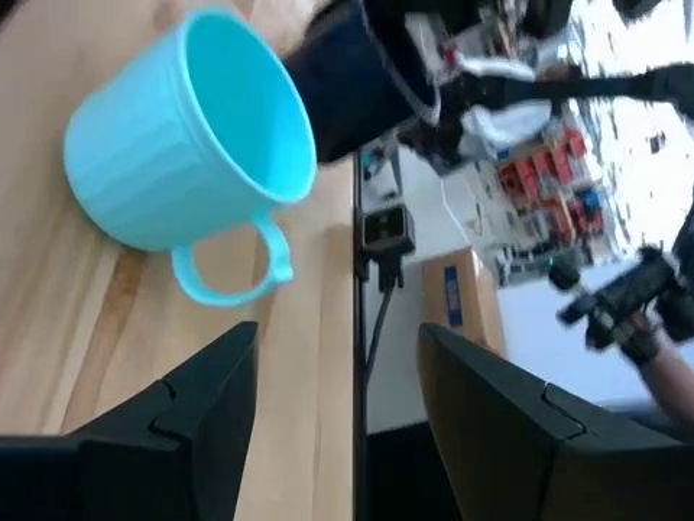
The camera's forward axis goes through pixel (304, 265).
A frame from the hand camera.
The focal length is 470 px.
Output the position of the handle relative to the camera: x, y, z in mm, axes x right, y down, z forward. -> -10, 4, 202
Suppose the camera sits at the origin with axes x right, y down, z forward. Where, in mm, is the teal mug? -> -42, -42, 173
